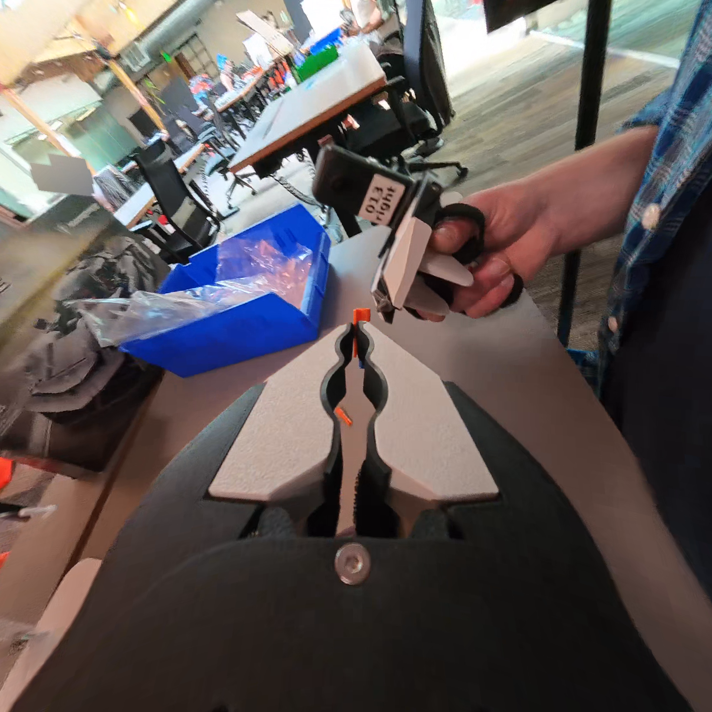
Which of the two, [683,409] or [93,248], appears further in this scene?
[93,248]

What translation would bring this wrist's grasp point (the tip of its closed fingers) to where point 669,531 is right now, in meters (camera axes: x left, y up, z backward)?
(-0.184, -0.119, -0.024)

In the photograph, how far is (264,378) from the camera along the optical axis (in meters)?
0.416

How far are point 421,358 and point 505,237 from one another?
0.456 feet

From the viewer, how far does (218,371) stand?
1.555 ft

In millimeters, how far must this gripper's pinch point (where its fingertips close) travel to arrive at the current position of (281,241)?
416

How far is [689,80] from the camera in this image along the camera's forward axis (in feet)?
0.477

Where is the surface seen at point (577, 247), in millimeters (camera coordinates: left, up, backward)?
(-182, 89, -246)

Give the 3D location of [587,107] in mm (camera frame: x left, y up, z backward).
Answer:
(-328, 352, -423)

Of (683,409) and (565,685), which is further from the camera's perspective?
(683,409)

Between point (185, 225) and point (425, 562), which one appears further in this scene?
point (185, 225)

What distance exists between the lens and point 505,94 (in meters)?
2.369

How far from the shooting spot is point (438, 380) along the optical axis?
0.095 metres

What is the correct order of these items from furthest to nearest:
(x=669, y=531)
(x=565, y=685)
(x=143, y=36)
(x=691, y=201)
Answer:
(x=143, y=36) → (x=669, y=531) → (x=691, y=201) → (x=565, y=685)

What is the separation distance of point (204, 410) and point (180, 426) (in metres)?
0.043

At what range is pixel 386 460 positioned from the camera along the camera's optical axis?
71mm

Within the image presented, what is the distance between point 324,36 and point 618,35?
221.1 cm

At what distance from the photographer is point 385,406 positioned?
85 millimetres

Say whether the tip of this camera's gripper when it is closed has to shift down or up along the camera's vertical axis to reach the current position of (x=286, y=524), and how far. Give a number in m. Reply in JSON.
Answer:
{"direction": "down", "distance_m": 0.048}

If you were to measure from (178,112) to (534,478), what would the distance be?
6.775 m

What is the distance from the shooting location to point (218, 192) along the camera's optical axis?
410.7 cm

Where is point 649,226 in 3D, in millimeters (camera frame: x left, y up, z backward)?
(-153, 67, -155)

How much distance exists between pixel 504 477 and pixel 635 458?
20.7 centimetres

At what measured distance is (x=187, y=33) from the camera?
464.9 centimetres

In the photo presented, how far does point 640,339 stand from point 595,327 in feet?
3.460

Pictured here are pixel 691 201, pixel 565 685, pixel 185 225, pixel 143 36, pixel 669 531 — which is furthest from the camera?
pixel 143 36

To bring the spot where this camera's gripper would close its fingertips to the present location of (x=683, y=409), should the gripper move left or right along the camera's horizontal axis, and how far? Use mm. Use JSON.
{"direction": "right", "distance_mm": 168}
